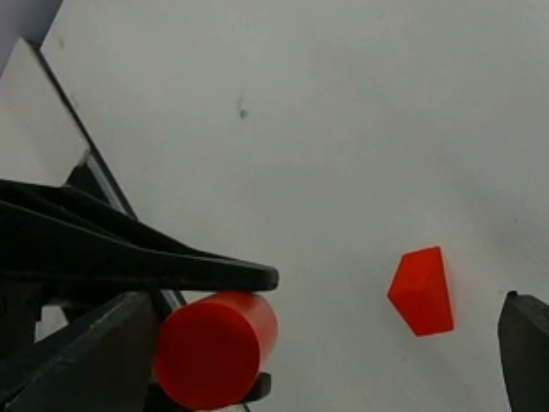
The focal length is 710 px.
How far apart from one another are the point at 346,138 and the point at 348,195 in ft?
0.119

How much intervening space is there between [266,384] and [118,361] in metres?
0.080

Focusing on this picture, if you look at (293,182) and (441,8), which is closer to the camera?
(441,8)

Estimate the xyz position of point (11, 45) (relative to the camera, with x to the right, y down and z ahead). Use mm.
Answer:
(-279, -171, 766)

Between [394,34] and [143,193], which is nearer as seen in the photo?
[394,34]

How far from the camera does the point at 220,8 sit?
1.764 ft

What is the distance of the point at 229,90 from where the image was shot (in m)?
0.525

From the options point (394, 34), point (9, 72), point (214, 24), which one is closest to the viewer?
point (394, 34)

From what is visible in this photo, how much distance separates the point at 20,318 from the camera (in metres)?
0.218

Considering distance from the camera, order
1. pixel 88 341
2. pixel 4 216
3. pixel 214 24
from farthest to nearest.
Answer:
pixel 214 24, pixel 4 216, pixel 88 341

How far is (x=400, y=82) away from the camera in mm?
419

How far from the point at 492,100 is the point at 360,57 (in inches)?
3.89

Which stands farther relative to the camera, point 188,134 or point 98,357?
point 188,134

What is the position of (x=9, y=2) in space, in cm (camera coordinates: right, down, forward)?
(-26.9, -20.7, 73.3)

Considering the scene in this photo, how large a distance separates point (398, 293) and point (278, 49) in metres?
0.202

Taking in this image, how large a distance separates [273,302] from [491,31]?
0.731ft

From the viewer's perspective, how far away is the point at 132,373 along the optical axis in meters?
0.137

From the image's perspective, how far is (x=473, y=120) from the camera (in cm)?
38.3

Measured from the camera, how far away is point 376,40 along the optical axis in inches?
17.07

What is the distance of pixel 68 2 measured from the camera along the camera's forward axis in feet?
2.274

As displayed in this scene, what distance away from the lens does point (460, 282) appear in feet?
1.251

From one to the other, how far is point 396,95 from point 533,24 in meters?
0.090

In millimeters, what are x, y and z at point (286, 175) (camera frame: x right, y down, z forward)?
(8, -21, 477)
